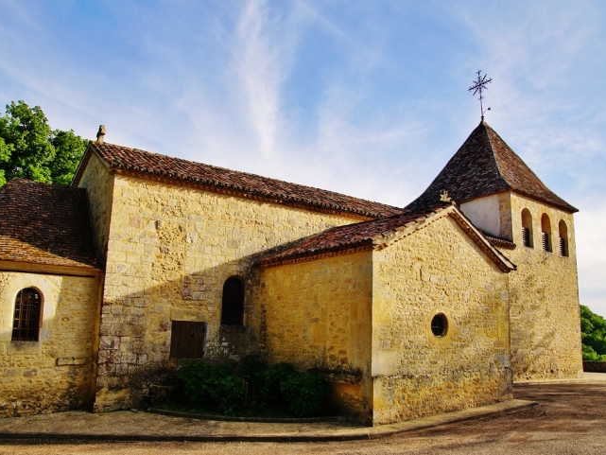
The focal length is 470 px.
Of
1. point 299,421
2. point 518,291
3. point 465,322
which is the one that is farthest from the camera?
point 518,291

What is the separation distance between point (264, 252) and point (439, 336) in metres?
5.27

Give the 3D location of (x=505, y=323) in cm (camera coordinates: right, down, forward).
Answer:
(550, 262, 1296)

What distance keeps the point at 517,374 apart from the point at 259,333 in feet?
35.5

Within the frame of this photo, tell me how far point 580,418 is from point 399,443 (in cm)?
539

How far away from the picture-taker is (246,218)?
1350 centimetres

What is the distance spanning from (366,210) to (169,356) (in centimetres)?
782

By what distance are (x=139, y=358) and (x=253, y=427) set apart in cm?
350

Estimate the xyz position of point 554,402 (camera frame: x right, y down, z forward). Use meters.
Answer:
(7.07, 4.92, 13.43)

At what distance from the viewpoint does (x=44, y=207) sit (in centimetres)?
1234

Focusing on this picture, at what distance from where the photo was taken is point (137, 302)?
37.2 feet

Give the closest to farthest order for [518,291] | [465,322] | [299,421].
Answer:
1. [299,421]
2. [465,322]
3. [518,291]

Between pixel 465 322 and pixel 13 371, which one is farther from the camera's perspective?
pixel 465 322

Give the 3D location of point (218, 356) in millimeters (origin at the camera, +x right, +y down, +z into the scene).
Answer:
(-2218, 3389, 12444)

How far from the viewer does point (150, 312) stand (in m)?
11.5

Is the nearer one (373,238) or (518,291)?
(373,238)

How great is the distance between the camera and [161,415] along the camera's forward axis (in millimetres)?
10275

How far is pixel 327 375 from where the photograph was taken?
35.0 feet

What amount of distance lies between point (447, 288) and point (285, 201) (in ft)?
17.3

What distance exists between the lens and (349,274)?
10767mm

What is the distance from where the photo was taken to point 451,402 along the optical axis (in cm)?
1133

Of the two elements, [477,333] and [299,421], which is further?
[477,333]

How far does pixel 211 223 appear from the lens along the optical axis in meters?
12.8
